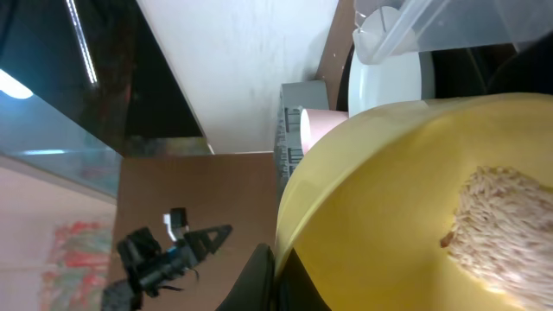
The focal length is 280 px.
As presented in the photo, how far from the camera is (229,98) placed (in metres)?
0.848

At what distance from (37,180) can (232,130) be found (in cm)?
84.1

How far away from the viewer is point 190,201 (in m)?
1.222

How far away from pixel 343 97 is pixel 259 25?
240 mm

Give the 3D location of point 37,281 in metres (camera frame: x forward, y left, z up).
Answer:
(1.393, 1.185, -0.633)

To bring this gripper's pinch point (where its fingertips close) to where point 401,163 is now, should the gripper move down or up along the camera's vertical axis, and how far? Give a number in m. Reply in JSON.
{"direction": "up", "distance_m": 0.031}

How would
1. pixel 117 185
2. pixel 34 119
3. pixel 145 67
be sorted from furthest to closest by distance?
pixel 117 185
pixel 34 119
pixel 145 67

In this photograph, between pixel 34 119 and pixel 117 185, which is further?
pixel 117 185

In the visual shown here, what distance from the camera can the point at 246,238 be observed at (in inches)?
46.04

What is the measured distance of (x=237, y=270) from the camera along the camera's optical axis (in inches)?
44.29

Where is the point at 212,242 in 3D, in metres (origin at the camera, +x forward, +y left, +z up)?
(0.582, 0.129, -0.182)

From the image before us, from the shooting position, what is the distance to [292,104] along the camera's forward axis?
62.7 centimetres

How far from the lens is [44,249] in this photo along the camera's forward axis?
1.337 meters

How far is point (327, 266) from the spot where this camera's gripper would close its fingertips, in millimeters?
43

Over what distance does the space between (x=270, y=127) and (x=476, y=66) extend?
873mm

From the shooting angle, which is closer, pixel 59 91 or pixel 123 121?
pixel 59 91

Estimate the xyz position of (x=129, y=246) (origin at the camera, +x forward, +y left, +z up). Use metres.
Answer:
(0.581, 0.302, -0.191)

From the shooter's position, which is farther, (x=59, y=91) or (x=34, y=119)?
(x=34, y=119)

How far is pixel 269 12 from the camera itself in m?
0.549

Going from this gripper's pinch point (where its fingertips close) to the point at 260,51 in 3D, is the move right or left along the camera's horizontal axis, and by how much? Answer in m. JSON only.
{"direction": "left", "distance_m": 0.032}

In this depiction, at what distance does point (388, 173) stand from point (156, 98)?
88.4 centimetres

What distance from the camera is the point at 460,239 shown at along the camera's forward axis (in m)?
0.134

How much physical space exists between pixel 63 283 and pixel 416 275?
5.992ft

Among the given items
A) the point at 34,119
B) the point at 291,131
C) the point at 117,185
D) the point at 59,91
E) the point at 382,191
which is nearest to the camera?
the point at 382,191

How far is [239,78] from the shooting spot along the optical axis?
29.64 inches

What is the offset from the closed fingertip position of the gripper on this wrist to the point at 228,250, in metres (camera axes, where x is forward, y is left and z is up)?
(1.057, 0.187, -0.361)

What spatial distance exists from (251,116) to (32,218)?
110.5 centimetres
